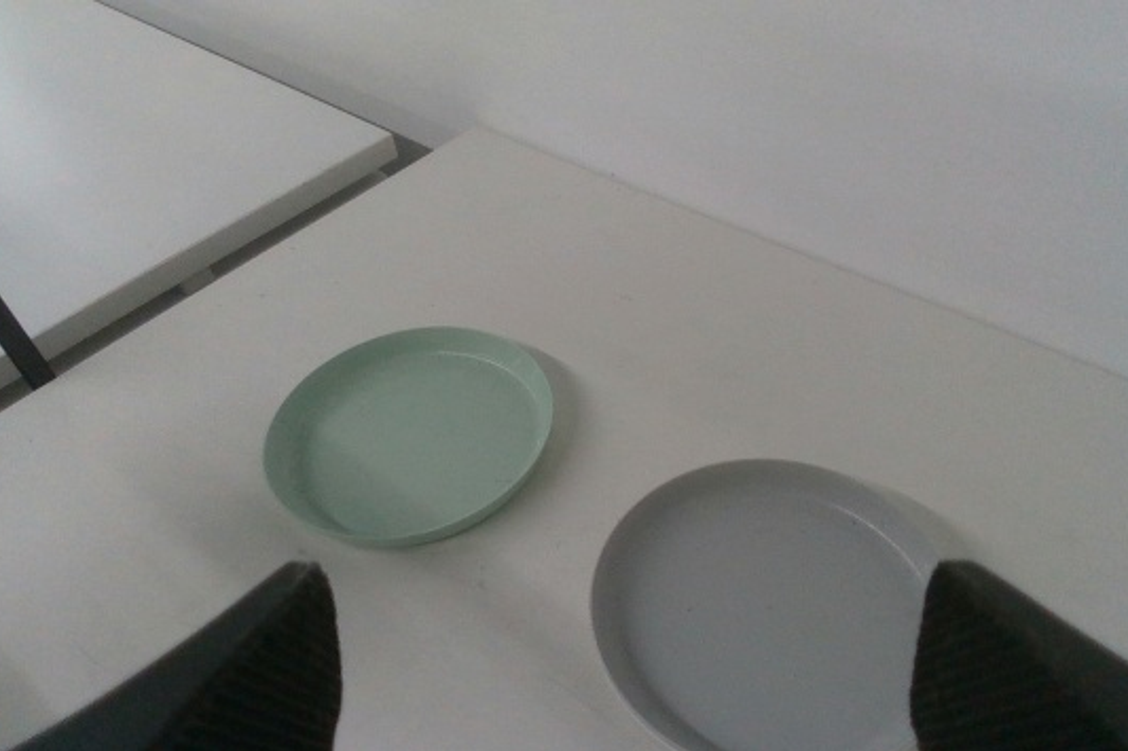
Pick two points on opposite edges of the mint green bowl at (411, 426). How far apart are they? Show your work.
True size ≈ 18.1 cm
Edges: (267, 436), (547, 436)
Size in the image = 547 - 267 = 280 px
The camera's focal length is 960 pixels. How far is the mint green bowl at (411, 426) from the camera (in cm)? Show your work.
Depth = focal length * true size / size in the image = 960 * 18.1 / 280 = 62.1 cm
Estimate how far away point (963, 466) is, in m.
0.562
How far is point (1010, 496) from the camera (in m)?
0.544
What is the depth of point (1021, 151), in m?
0.558
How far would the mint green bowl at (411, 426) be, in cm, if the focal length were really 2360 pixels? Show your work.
Depth = focal length * true size / size in the image = 2360 * 18.1 / 280 = 152.6 cm
